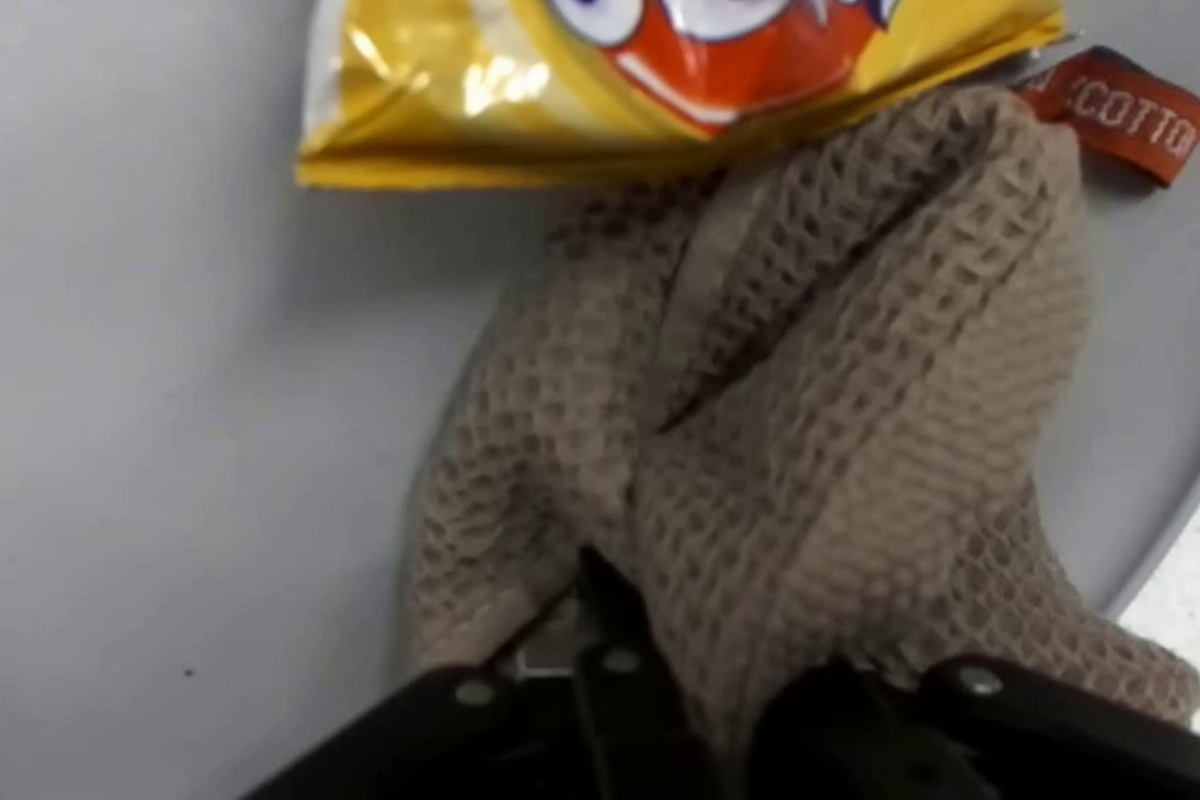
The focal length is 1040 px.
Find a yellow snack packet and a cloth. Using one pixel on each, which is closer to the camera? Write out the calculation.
Yellow snack packet: at (471, 90), depth ~ 10.1 cm
Cloth: at (781, 341), depth ~ 13.4 cm
Depths: 10.1 < 13.4
Closer to the camera: yellow snack packet
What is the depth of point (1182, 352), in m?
0.182
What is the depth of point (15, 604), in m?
0.166
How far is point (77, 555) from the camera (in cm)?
16.5
